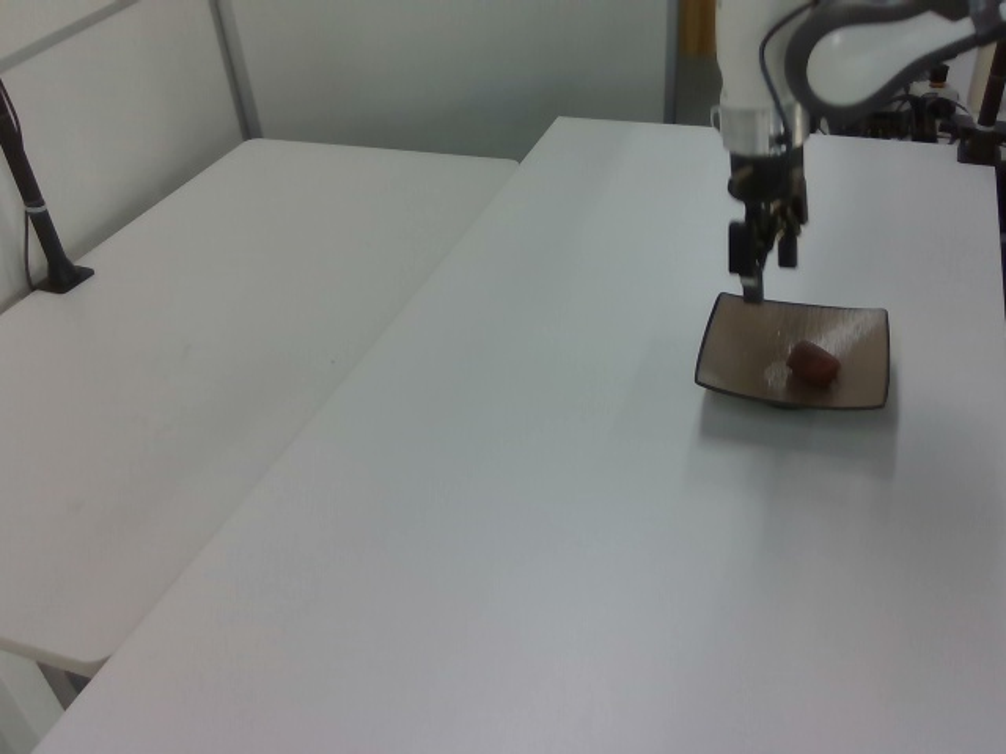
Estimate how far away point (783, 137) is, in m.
0.965
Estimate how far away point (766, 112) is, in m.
0.952
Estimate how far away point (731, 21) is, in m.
0.924
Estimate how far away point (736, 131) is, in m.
0.979
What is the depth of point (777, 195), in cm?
100.3
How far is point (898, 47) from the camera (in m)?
0.810
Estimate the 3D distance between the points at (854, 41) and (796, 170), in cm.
19.8
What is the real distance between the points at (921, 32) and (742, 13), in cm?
17.5
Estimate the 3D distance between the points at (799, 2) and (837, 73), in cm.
12.4
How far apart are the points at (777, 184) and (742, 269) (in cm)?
9.4
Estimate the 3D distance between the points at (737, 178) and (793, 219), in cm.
9.5
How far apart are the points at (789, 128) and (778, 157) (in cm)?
3.9
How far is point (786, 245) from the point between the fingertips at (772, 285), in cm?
5.2
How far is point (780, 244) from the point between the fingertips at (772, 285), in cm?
5.4
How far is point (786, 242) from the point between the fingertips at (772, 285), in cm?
5.5
